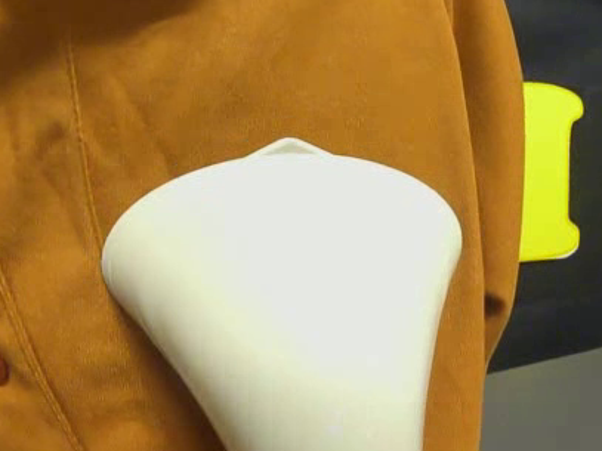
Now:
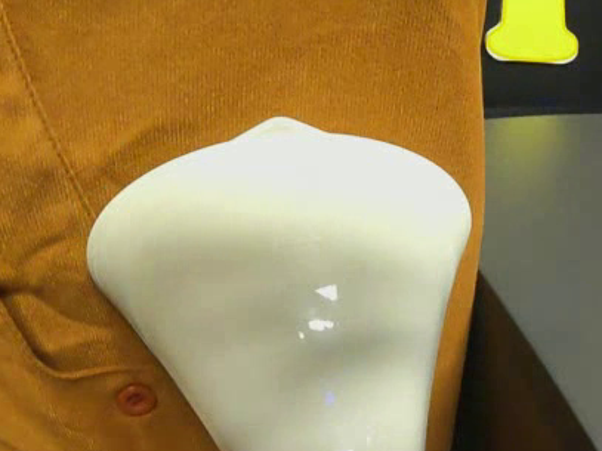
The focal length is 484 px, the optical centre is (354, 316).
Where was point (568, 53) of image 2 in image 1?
[571, 246]
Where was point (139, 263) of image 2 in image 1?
moved
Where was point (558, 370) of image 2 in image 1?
out of view
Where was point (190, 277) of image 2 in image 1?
moved
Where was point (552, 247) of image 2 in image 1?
out of view
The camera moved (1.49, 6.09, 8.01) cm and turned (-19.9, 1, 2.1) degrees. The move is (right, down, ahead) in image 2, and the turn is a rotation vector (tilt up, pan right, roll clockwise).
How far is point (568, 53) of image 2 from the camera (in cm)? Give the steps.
Same point in image 1: (571, 246)
Lens distortion: too large to triangulate
Depth by eye ≈ 59.7 cm
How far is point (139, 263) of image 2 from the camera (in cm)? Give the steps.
Same point in image 1: it moved, so can't triangulate
Depth by eye ≈ 11.5 cm
